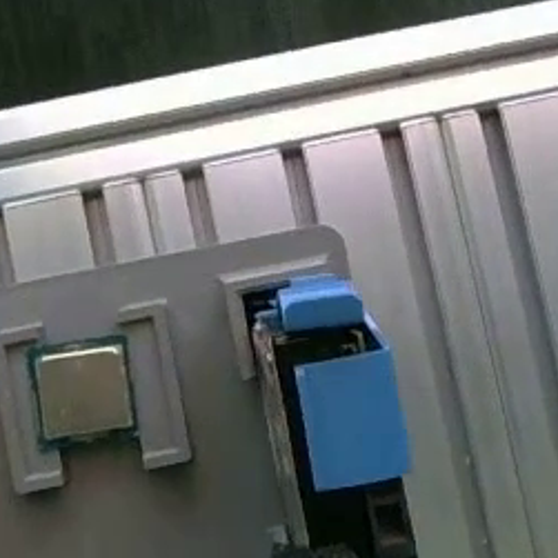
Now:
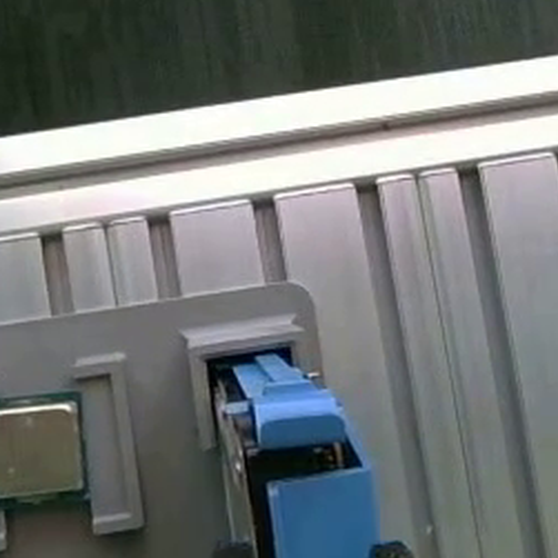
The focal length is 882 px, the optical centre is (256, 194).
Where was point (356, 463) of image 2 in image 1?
[377, 346]
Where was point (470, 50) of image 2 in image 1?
hidden
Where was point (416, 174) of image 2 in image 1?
[438, 117]
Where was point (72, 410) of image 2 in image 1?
[118, 352]
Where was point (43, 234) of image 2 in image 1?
[84, 191]
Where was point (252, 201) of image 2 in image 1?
[281, 150]
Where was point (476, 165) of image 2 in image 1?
[497, 106]
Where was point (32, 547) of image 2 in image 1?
[87, 483]
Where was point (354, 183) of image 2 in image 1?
[378, 128]
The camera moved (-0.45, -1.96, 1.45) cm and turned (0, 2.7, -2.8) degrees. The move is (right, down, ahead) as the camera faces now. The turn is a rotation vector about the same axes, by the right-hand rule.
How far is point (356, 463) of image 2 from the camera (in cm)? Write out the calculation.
Same point in image 1: (377, 346)
Lens distortion: small
Corrected for the turn = (377, 346) rotated by (0, -2.7, 2.8) degrees = (327, 350)
Disparity in y = 350 - 463 = -113 px
Pixels from centre = 350 - 194 = 156 px
Depth = (focal length * move down - pixels from centre * move ahead) / disparity = (882 * (-1.96) - 156 * 1.45) / (-113) = (-1728.72 - 226.2) / (-113) = -1954.92 / (-113) = 17.3 cm
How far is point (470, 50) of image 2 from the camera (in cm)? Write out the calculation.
Same point in image 1: hidden, so can't triangulate
Estimated depth: about 117.5 cm
